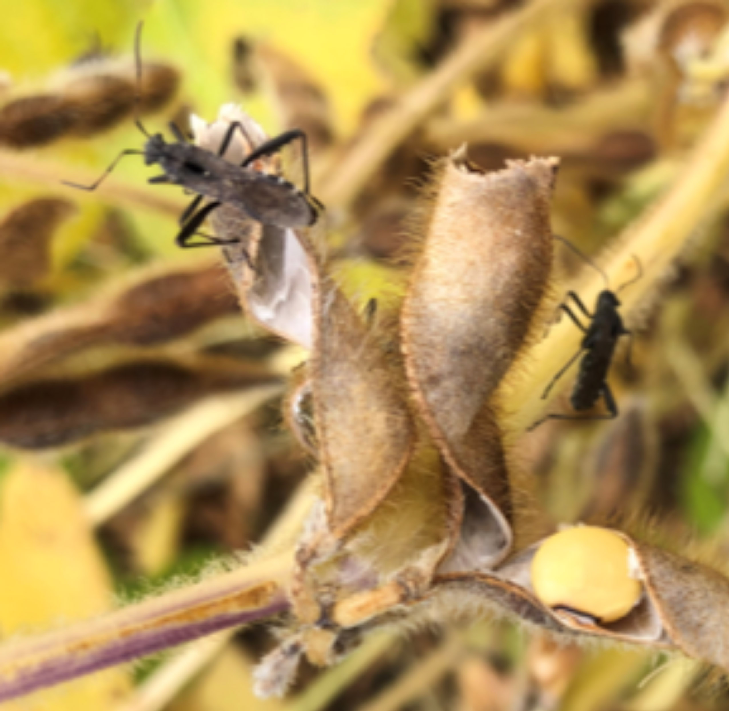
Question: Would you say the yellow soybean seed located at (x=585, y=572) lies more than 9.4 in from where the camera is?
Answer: Nope.

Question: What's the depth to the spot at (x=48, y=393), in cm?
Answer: 13.3

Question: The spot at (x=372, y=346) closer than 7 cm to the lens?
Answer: Nope.

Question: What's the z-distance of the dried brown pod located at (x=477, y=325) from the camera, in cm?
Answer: 9.9

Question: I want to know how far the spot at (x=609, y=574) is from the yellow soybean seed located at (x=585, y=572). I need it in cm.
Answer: 0.2

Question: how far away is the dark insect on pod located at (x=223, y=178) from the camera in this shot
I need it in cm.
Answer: 10.2

